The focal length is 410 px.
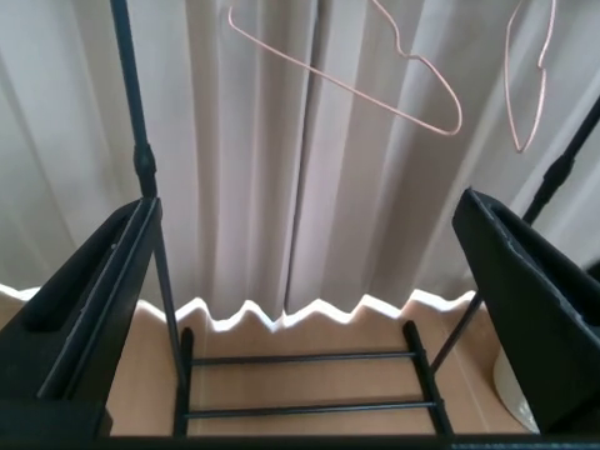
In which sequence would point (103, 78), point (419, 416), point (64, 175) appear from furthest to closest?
1. point (419, 416)
2. point (64, 175)
3. point (103, 78)

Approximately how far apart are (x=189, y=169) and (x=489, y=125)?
0.720m

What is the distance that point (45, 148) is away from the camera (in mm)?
909

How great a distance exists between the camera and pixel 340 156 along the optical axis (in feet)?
3.325

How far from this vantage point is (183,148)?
942 millimetres

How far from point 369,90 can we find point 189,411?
0.977m

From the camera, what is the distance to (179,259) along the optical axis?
1.208 m

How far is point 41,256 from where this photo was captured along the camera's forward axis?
1174mm

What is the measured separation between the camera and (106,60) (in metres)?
0.794

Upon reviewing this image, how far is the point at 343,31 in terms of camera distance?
2.606ft

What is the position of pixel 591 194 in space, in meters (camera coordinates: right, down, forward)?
(0.819, -0.086, 1.188)

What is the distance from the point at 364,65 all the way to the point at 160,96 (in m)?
0.436

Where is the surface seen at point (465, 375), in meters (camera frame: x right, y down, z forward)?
(0.530, 0.485, 1.338)

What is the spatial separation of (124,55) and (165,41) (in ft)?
0.979

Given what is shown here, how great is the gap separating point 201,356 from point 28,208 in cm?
66.6

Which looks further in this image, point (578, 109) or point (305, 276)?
point (305, 276)

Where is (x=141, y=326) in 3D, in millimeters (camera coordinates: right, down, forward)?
(-534, 343, 1342)

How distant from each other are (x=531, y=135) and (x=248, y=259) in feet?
2.693

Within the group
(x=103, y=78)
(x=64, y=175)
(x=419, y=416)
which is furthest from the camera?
(x=419, y=416)

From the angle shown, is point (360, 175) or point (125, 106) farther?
point (360, 175)

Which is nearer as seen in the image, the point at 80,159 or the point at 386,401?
the point at 80,159

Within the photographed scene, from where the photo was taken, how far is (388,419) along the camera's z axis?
1.208 meters

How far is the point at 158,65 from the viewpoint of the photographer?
31.76 inches
